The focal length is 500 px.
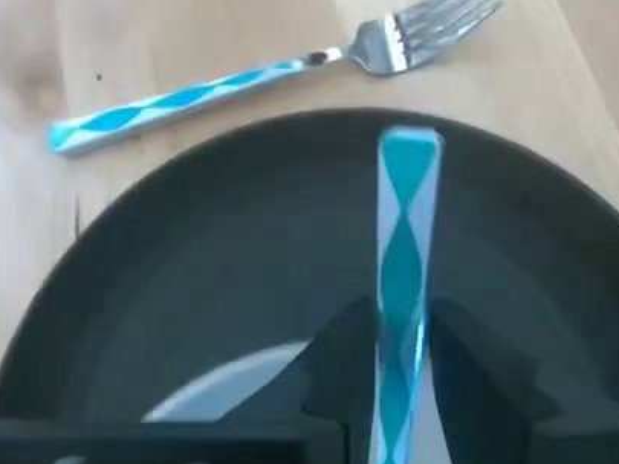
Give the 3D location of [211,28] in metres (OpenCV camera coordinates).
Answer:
(-0.047, -0.101, 0.253)

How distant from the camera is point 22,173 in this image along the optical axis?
0.259 meters

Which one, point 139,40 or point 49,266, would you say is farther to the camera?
point 139,40

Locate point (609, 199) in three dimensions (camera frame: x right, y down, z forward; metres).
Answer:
(0.118, -0.013, 0.185)

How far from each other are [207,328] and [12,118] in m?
0.159

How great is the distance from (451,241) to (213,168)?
98 millimetres

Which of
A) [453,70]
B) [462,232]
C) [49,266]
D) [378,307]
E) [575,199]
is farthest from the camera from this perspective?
[49,266]

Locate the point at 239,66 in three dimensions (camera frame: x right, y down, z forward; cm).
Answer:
(-3.3, -7.9, 24.3)

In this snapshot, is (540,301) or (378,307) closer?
(378,307)

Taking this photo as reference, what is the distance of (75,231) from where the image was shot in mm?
242

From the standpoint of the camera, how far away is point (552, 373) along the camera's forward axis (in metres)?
0.067

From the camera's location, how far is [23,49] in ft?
0.918

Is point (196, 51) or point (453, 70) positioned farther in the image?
point (196, 51)

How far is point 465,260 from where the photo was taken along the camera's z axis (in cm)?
18.7

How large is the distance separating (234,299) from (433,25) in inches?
5.93

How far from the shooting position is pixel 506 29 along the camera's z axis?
0.214 m

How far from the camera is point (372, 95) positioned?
222mm

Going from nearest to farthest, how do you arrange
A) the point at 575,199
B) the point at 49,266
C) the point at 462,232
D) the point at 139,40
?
the point at 575,199
the point at 462,232
the point at 49,266
the point at 139,40

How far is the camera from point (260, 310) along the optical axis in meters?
0.203

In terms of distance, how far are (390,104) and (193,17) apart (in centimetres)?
11.4

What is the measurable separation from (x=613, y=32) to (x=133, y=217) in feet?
0.700

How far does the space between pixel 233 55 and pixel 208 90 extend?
2.2 centimetres

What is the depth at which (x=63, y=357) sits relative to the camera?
0.197 metres
